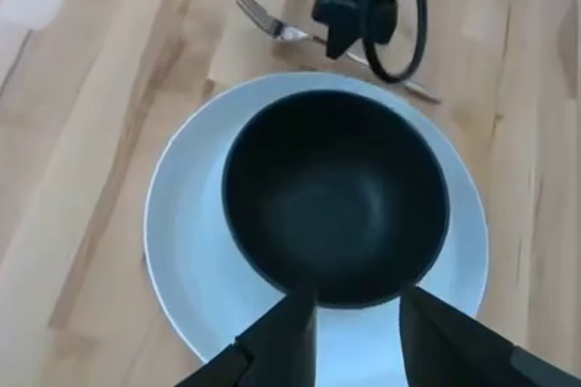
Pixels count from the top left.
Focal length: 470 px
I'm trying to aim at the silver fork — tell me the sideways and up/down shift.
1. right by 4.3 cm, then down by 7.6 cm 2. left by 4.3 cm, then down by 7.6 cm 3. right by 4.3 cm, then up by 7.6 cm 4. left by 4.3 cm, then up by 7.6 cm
4
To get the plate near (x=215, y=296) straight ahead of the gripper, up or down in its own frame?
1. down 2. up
1
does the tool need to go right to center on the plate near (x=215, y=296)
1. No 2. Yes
1
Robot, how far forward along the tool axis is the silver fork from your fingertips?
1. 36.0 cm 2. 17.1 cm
1
